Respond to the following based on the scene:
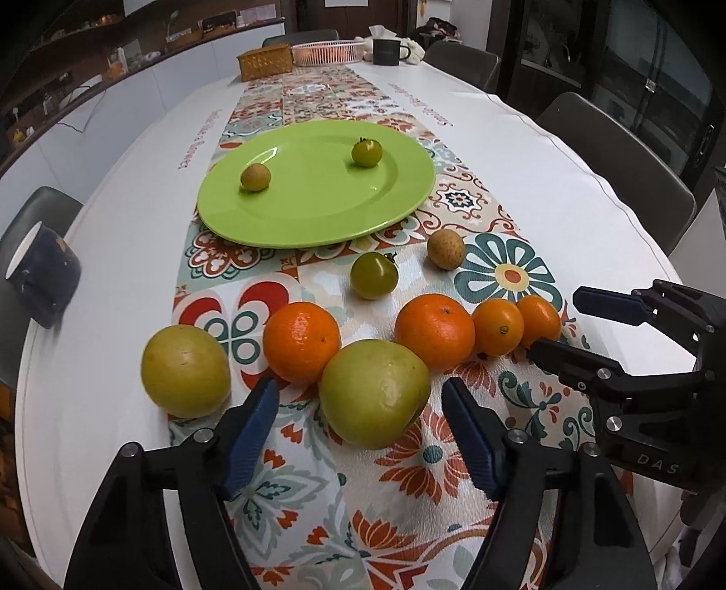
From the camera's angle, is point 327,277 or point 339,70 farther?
point 339,70

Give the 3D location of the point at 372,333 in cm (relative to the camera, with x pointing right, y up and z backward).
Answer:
(0.7, -1.5, -16.1)

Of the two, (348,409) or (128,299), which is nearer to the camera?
(348,409)

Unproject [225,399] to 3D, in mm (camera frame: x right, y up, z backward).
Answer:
(-70, -47, -127)

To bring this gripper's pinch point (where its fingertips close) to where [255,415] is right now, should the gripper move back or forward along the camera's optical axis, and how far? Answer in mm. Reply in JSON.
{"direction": "back", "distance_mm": 44}

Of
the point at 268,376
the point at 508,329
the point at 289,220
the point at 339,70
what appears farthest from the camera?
the point at 339,70

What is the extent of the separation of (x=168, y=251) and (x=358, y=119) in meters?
0.30

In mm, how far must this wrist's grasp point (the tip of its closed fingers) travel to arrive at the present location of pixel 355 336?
36

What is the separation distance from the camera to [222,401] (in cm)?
12.6

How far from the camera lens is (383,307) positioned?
170mm

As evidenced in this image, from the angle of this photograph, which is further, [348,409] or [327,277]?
[327,277]

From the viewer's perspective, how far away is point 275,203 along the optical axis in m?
0.22

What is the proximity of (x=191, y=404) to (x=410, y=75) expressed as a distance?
81.2 cm

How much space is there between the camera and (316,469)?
0.402 feet

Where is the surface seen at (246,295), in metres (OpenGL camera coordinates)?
(-0.076, 0.009, -0.176)

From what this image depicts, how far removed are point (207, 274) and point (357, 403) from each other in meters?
0.15

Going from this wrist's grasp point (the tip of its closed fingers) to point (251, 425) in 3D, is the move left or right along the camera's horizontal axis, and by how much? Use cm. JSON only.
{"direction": "left", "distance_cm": 3.6}

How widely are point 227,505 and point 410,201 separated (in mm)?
230

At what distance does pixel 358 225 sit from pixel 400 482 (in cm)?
15.6

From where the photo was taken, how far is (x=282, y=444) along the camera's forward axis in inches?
5.08

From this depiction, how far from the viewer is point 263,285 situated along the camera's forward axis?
180mm

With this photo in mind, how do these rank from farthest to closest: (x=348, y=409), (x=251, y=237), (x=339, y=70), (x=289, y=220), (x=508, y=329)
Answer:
(x=339, y=70) > (x=289, y=220) > (x=251, y=237) > (x=508, y=329) > (x=348, y=409)

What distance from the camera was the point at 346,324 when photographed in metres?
0.17

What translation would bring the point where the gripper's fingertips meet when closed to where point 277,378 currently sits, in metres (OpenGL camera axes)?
(-0.046, -0.004, -0.017)

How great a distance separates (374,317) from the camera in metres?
0.17

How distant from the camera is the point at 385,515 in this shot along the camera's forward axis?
0.359 ft

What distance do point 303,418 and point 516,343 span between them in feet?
0.39
